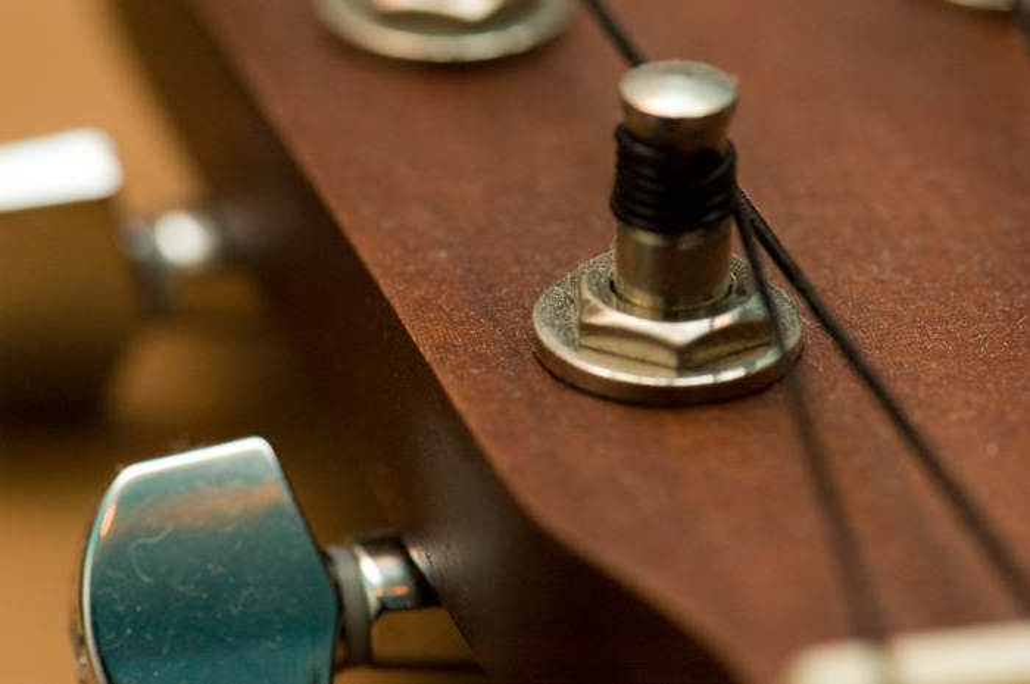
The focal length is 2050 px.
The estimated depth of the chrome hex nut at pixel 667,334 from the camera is 4.3 inches.
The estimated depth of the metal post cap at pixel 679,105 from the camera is 4.1 inches.
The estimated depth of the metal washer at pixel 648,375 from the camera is 4.3 inches.
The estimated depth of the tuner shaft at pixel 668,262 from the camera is 4.3 inches.
